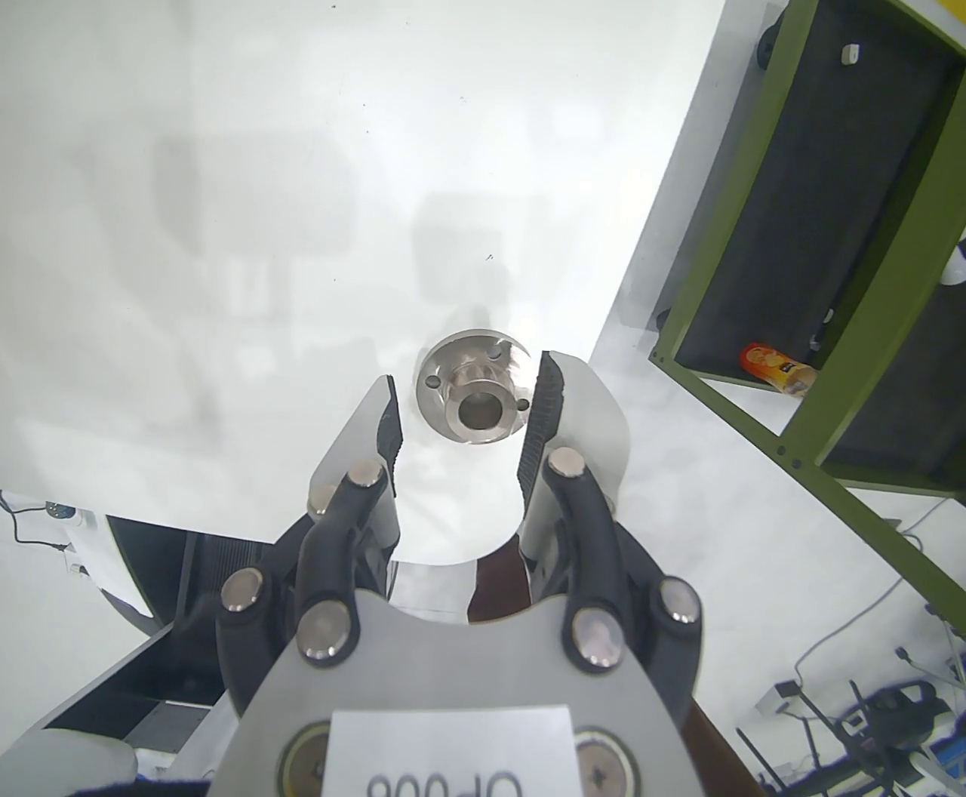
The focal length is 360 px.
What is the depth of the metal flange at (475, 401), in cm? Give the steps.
Real size ~ 4.7 cm
Edges: (475, 330), (475, 443)
Size in pixels = 443 - 330 = 113 px
Distance from the camera = focal length * real size / size in pixels = 360 * 4.7 / 113 = 15.0 cm
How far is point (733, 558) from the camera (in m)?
1.205
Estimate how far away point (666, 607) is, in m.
0.063
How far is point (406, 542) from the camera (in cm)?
21.4
